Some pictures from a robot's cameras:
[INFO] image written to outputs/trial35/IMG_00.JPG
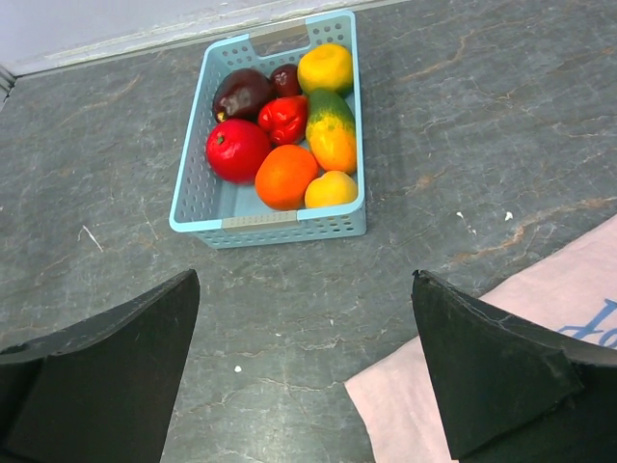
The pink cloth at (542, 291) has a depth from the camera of 329 mm.
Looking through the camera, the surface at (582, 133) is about 404 mm away.
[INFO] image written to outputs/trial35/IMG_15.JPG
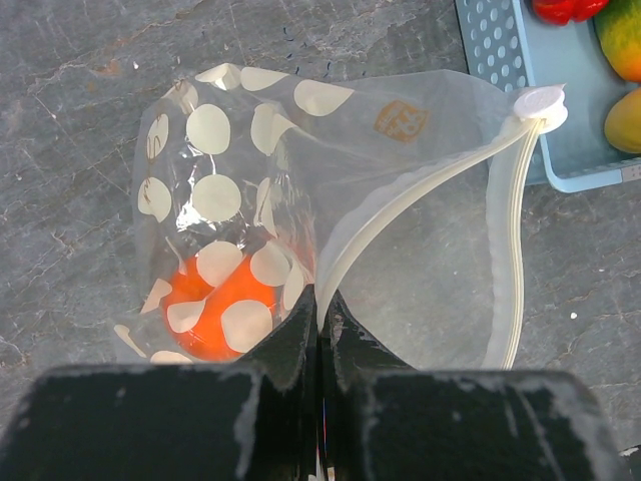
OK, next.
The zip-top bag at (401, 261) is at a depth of 349 mm.
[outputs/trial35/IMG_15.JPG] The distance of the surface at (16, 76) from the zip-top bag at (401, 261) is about 336 mm.
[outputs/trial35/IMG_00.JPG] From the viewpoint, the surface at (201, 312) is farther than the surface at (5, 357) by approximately 370 mm.
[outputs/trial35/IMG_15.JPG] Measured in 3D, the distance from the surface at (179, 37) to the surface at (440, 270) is 295 mm.
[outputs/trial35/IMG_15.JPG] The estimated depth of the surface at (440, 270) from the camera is 356 mm.
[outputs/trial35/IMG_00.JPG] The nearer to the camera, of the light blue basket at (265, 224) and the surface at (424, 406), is the surface at (424, 406).
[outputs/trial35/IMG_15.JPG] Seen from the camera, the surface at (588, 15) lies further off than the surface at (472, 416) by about 310 mm.
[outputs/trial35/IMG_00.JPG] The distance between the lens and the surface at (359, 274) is 405 mm.
